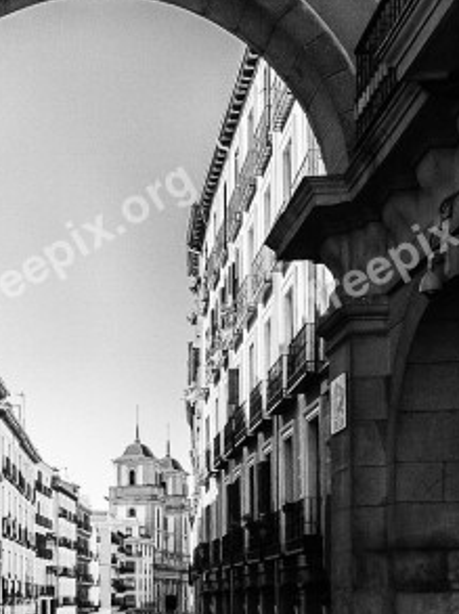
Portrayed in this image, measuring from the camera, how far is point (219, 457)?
137 feet

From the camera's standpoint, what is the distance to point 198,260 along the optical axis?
58.5 meters

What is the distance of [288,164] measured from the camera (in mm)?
30921

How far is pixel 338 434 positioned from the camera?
1616cm

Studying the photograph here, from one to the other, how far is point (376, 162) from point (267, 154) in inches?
759

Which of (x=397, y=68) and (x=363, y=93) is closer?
(x=397, y=68)

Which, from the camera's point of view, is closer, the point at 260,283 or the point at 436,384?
the point at 436,384

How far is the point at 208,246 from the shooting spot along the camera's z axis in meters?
49.9

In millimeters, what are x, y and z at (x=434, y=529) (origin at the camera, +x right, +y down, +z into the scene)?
(1871, 2028, 15010)

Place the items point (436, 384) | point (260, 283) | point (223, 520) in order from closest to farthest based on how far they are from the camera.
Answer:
point (436, 384) < point (260, 283) < point (223, 520)

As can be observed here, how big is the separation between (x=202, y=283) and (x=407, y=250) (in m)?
40.1

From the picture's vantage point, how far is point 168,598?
19386 millimetres

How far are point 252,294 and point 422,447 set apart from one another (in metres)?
20.7

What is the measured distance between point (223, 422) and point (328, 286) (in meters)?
17.4

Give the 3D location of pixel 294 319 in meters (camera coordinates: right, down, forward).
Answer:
(1.18, 0.23, 29.85)

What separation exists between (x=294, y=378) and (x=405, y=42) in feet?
53.4

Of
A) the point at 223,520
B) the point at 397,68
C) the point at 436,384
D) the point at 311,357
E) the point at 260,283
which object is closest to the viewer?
the point at 397,68

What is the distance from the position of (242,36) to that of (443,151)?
4723 mm

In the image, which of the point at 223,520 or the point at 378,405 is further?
the point at 223,520

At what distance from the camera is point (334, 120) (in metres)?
16.8

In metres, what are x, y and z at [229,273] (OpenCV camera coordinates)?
(0.00, -0.85, 41.48)

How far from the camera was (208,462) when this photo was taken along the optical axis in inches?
1872

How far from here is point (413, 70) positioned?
11655 millimetres
